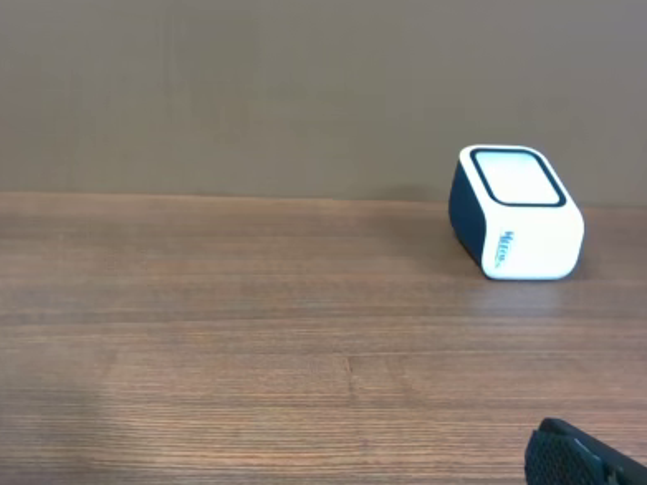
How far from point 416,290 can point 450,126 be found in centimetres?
23.0

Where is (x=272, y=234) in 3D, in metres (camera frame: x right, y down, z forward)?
(-0.054, -0.008, 0.554)

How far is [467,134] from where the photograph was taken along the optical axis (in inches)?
24.81

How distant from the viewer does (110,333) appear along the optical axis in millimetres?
386

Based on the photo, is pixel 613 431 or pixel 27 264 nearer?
pixel 613 431

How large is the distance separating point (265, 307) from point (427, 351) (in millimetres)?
131

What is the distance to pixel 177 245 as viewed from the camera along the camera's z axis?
20.28 inches

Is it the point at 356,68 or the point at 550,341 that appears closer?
the point at 550,341

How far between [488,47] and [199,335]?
0.423m

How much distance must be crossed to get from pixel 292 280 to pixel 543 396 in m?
0.214

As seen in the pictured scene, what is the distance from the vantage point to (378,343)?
16.15 inches

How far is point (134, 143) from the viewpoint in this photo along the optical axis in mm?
580

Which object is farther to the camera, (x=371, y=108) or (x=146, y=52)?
(x=371, y=108)

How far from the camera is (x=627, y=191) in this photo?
2.272 ft

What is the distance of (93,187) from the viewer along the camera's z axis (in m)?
0.597

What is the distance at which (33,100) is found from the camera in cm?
54.2

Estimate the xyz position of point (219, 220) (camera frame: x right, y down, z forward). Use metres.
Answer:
(-0.113, -0.023, 0.571)

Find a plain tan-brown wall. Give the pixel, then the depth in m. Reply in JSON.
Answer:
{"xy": [219, 62], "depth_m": 0.552}
